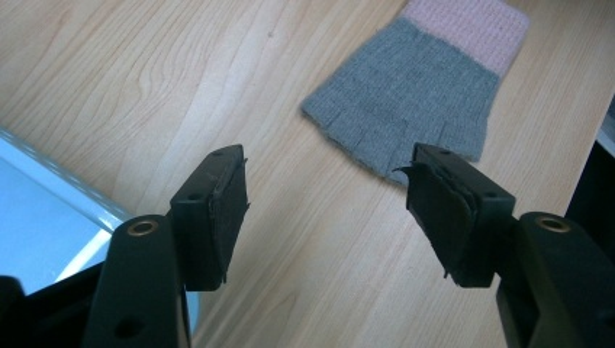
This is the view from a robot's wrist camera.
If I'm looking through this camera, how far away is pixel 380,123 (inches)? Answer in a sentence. The distance from the camera to pixel 380,123 is 8.3in.
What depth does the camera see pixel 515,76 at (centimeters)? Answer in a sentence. The estimated depth of pixel 515,76 from the camera is 23.1cm.
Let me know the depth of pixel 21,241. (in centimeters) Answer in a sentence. The distance from the camera to pixel 21,241 is 17.4cm.
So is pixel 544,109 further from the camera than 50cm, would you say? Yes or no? no
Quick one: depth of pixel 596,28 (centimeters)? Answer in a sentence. Looking through the camera, pixel 596,28 is about 25.0cm away.
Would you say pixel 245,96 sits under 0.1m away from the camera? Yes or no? no
